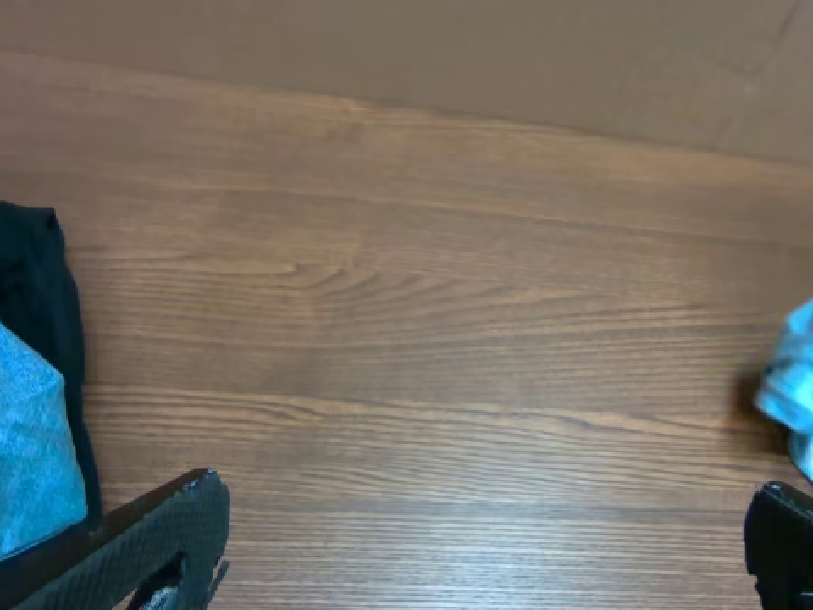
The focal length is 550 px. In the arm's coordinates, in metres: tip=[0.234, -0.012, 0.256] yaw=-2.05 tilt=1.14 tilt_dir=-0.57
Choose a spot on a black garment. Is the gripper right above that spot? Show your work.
Black garment: pixel (21, 238)
Going straight down, the gripper lands: below the picture
Offset right in the picture ≈ -0.270 m
Offset up in the picture ≈ 0.220 m
Picture right, in the arm's axes = (cos(yaw), sin(yaw)) = (cos(-2.05), sin(-2.05)) = (-0.461, -0.887)
Picture up, in the arm's axes = (-sin(yaw), cos(yaw)) = (0.887, -0.461)
Move = offset right × picture right + offset up × picture up = -0.270 × (-0.461, -0.887) + 0.220 × (0.887, -0.461) = (0.320, 0.138) m
New position = tip + move = (0.234, -0.012) + (0.320, 0.138) = (0.554, 0.126) m
Length of the move = √(0.320² + 0.138²) = 0.348 m
Lined up (within 0.02 m)? 0.348 ≥ 0.02, so no
